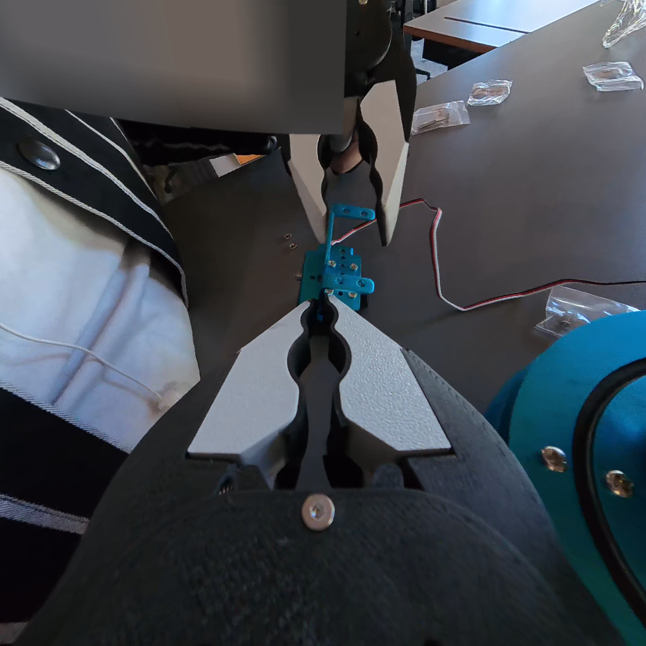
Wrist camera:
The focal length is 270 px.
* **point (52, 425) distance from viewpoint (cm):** 10.9
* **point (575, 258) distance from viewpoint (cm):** 19.1
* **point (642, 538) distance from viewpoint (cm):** 6.5
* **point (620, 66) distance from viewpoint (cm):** 29.2
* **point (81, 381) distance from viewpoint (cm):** 13.5
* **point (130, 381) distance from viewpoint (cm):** 15.9
